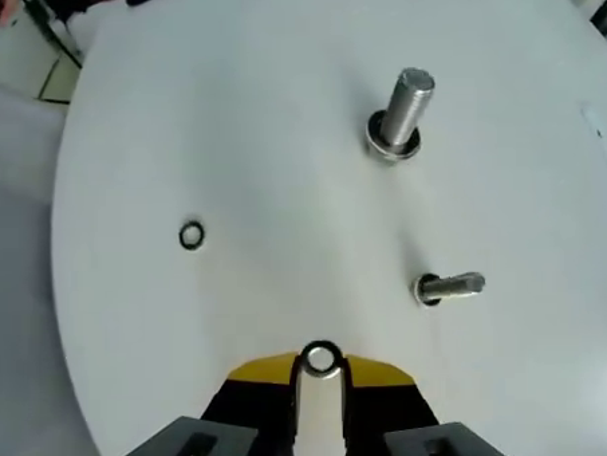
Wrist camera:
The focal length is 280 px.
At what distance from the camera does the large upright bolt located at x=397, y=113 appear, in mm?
approximately 138 mm
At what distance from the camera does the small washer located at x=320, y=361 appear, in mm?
approximately 119 mm
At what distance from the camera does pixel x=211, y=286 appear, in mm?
approximately 161 mm
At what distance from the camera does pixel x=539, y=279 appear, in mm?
approximately 153 mm
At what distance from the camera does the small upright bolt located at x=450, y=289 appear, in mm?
approximately 120 mm
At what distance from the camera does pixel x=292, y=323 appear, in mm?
approximately 154 mm
